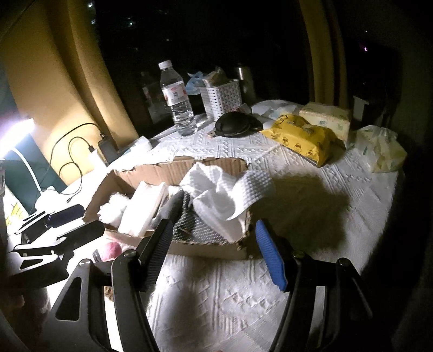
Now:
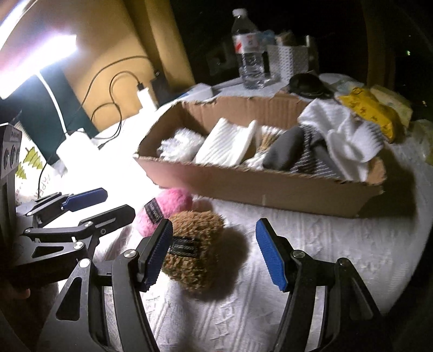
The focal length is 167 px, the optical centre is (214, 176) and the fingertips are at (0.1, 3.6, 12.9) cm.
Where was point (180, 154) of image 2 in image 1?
[112, 217]
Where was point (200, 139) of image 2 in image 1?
[126, 201]
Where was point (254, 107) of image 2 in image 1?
[161, 171]
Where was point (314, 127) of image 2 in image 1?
[190, 191]
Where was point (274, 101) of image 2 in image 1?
[174, 164]
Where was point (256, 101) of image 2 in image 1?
[161, 166]
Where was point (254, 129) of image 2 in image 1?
[162, 190]
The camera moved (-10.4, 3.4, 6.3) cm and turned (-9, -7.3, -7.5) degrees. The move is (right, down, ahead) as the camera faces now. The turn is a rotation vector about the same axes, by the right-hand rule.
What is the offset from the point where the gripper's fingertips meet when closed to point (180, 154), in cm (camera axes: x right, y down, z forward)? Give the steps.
In image 1: (112, 217)
Lens distortion: too large to triangulate
Depth ≈ 19.5 cm
Right of the camera = (x − centre x) × depth ÷ focal length = (180 − 214) × 19.5 ÷ 167 = -4.0 cm
Down from the camera = (y − centre y) × depth ÷ focal length = (154 − 176) × 19.5 ÷ 167 = -2.6 cm
Offset = (right, down, depth) − fingertips = (-4.0, -2.6, 19.5) − (0.1, 3.6, 12.9) = (-4.1, -6.2, 6.6) cm
Is that point where the fingertips would close? no
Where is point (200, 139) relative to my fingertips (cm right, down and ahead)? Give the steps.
In image 1: (126, 201)
Lens distortion: too large to triangulate
Depth ≈ 22.3 cm
Right of the camera ≈ -1.9 cm
Down from the camera ≈ -5.1 cm
Offset = (right, down, depth) − fingertips = (-1.9, -5.1, 22.3) − (0.1, 3.6, 12.9) = (-2.0, -8.7, 9.4) cm
Is that point where the fingertips would close? no
